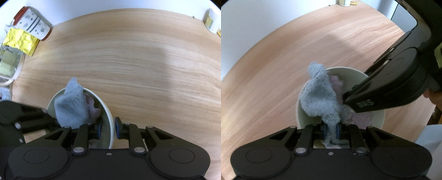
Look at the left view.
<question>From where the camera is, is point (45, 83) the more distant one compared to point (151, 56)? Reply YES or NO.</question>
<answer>YES</answer>
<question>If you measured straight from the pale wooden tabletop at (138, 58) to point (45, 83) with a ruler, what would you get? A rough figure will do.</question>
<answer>263 mm</answer>
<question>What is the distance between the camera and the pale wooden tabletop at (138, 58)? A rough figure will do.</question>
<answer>187 mm</answer>
